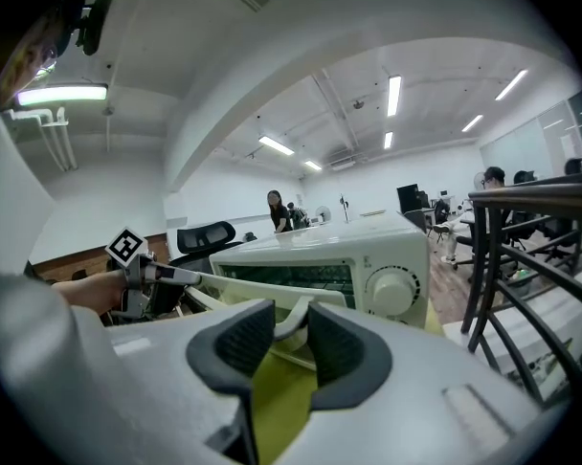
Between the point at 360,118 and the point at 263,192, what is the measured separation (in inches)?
143.69

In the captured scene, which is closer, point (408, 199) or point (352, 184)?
point (408, 199)

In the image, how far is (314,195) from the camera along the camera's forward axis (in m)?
6.199

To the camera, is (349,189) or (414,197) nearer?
(414,197)

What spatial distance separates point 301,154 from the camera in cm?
452.4

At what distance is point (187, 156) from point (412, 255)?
2.271m

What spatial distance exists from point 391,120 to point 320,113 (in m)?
2.397

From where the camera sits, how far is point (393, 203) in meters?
4.700

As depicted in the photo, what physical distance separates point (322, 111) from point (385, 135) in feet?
6.759

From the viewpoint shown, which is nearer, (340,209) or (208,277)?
(208,277)

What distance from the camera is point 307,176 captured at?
6090 mm

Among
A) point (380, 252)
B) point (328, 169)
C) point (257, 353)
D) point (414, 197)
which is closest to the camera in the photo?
point (257, 353)

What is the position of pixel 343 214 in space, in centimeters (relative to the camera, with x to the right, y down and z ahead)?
(221.4, -74.8, 585.3)

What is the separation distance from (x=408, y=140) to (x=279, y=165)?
4.827 metres

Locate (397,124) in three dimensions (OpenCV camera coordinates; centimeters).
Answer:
(334.1, -336.2, 320.4)

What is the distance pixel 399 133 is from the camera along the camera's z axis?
3.555 m

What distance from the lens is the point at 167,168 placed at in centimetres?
200.8

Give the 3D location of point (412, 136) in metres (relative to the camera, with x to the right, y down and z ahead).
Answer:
(4.168, -3.297, 3.463)

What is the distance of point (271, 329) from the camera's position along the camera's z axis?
94mm

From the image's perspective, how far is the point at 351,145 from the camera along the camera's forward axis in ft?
15.043

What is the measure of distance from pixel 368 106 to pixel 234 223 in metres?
4.612

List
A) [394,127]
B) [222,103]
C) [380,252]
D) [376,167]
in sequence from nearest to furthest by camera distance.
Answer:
[380,252]
[222,103]
[394,127]
[376,167]

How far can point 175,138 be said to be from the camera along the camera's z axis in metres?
1.667
